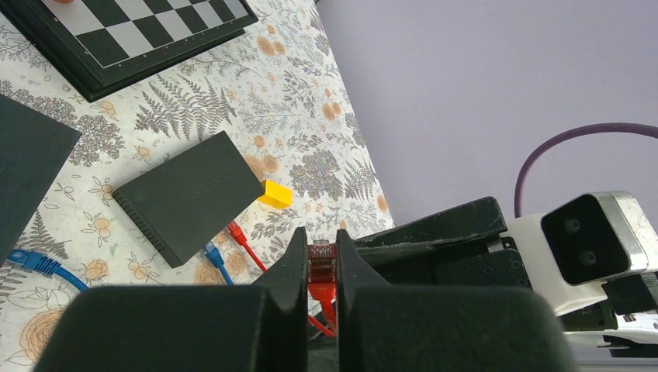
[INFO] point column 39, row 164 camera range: 11 inches
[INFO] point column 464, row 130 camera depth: 29 inches
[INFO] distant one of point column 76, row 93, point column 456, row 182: Point column 456, row 182
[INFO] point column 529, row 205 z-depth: 27 inches
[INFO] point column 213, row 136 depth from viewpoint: 17 inches
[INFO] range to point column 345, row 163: 28 inches
